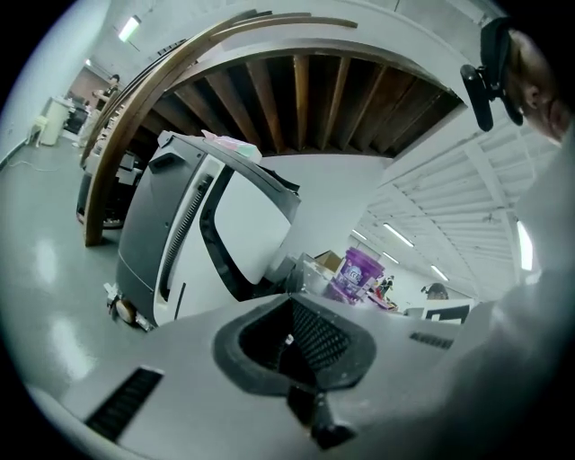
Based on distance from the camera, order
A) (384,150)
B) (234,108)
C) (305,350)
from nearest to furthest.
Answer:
(305,350)
(234,108)
(384,150)

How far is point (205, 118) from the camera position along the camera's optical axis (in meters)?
0.883

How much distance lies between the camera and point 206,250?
1.271ft

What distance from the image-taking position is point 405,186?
188.3cm

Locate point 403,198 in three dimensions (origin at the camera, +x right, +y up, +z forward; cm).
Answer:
(225.1, 59.4, 212.7)

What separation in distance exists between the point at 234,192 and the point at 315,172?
57.02 inches

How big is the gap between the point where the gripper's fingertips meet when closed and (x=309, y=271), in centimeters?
37.7

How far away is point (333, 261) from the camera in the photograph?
3.949 feet

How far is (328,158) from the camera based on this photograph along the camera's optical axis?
157.9 cm

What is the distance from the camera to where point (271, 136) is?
1.249m

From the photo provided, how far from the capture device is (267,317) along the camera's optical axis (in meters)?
0.078

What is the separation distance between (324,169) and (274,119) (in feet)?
2.745

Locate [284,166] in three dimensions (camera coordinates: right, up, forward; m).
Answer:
(-0.049, 0.787, 1.625)

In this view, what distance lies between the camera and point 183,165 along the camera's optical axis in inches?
13.80

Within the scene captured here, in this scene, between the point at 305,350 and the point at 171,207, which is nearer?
the point at 305,350

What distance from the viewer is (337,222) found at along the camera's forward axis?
1.641m

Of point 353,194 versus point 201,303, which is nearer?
point 201,303

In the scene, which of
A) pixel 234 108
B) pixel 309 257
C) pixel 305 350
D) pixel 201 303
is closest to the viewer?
pixel 305 350

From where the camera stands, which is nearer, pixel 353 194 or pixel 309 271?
pixel 309 271

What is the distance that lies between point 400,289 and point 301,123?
6.528m

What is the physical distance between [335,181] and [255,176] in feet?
4.728

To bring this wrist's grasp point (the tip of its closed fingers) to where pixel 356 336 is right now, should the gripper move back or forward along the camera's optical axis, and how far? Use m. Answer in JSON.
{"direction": "back", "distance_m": 0.059}

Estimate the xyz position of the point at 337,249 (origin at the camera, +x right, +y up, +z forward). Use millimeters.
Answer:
(632, -268, 1670)

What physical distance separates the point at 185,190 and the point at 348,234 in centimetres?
170.5

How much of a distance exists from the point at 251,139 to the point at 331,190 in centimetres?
113.1

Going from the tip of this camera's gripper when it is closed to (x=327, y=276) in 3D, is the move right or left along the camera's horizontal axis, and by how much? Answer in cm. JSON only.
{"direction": "right", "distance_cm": 16.5}

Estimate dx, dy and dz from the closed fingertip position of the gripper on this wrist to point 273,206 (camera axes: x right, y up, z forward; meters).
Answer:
(-0.055, 0.126, 0.321)
